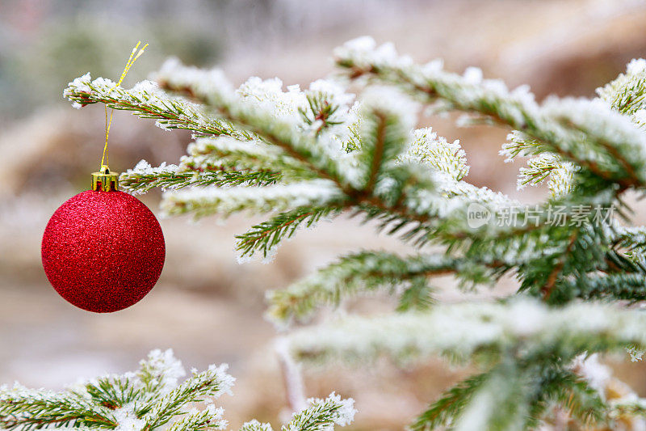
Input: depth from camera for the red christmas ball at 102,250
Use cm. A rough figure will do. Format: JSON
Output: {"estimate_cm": 33}
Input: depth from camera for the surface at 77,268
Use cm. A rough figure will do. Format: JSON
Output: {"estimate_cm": 33}
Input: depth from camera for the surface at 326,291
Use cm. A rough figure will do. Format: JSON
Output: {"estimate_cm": 23}
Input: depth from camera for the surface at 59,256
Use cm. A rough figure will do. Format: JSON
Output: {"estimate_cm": 34}
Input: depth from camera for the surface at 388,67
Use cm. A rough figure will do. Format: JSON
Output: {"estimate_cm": 22}
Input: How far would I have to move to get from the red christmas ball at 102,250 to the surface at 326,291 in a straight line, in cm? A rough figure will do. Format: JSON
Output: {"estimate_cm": 15}
